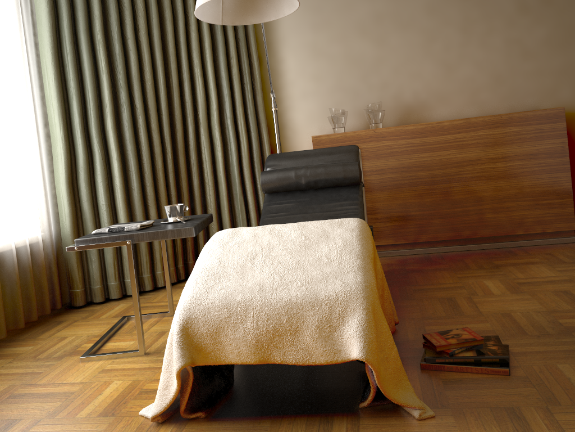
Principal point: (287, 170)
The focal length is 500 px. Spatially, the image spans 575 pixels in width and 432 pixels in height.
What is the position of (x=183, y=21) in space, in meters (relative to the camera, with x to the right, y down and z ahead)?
(-0.72, -1.04, 3.44)

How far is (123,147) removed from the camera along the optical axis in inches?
124

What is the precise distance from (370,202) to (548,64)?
169 centimetres

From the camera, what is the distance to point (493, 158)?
3.32m

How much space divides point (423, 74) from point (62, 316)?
2969 millimetres

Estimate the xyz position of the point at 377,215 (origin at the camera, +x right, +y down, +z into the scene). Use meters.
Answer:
(0.63, 0.31, 3.46)

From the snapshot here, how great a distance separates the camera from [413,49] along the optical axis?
3798 millimetres

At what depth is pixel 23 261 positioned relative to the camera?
2.66 metres

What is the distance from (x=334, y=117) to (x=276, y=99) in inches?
24.6

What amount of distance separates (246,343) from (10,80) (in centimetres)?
215

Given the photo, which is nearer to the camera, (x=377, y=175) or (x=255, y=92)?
(x=377, y=175)

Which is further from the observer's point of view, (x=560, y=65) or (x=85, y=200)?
(x=560, y=65)

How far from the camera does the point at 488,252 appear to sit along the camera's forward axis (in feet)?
10.7

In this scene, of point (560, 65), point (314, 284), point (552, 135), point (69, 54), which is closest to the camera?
point (314, 284)

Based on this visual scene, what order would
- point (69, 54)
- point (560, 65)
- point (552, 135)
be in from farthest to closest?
point (560, 65)
point (552, 135)
point (69, 54)

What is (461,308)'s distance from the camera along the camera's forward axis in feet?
7.39

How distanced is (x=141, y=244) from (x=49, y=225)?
21.9 inches

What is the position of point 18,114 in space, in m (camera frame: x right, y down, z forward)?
(-1.49, -0.31, 2.75)

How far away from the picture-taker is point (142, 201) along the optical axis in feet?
10.4

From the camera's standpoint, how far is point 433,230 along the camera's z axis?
11.2 feet

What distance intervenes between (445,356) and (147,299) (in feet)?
6.37

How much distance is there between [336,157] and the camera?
2901 mm

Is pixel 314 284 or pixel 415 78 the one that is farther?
pixel 415 78
